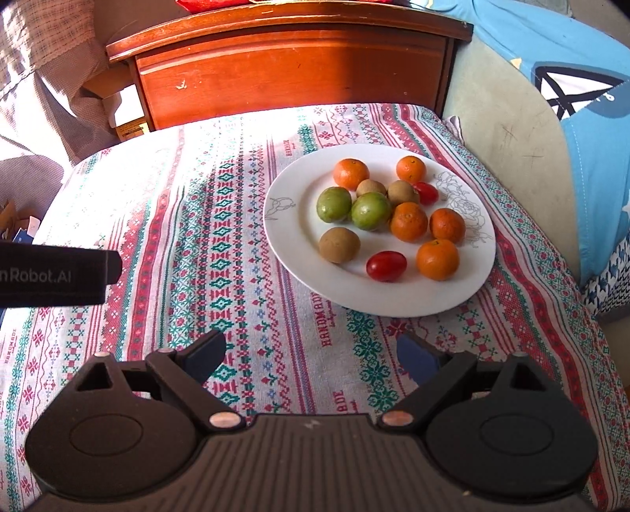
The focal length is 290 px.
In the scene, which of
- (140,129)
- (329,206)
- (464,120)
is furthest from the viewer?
(140,129)

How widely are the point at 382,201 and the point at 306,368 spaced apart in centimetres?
13.4

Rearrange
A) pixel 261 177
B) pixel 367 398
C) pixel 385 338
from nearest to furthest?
1. pixel 367 398
2. pixel 385 338
3. pixel 261 177

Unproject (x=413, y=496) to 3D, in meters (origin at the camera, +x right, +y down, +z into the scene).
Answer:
(0.017, 0.038, 0.034)

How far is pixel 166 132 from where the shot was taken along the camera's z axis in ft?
1.12

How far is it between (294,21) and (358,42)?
0.295 feet

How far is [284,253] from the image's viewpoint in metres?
0.21

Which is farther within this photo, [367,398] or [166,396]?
[367,398]

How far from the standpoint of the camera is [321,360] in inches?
7.03

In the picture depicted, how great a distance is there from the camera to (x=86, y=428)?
4.2 cm

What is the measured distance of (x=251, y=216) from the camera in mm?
257

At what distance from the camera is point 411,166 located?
0.26 m

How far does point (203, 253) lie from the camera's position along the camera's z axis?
23.5 centimetres

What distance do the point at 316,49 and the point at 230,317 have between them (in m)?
0.34

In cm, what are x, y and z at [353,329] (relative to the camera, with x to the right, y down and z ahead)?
(2.8, 4.3, 19.1)

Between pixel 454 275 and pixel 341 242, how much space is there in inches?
3.58

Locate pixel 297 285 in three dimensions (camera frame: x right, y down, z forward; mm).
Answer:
(-10, 15, 210)

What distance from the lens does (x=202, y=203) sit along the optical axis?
26.6cm

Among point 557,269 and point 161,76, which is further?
point 161,76

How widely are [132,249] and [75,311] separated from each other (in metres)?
0.08

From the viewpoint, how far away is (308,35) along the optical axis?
0.29 meters

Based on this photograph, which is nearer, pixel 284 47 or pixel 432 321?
pixel 432 321

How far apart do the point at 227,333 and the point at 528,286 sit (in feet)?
0.79
